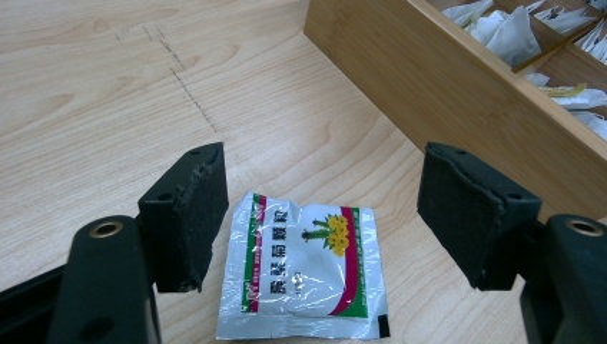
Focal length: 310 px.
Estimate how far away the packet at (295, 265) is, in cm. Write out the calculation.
Physical span: about 7.9 cm
Opposite edges: (226, 265), (380, 265)
Span in pixels = 380 - 226 = 154 px
Depth = focal length * physical span / span in pixels = 310 * 7.9 / 154 = 15.9 cm
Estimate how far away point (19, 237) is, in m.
0.144
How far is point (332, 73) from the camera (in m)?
0.244
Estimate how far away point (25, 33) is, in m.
0.206
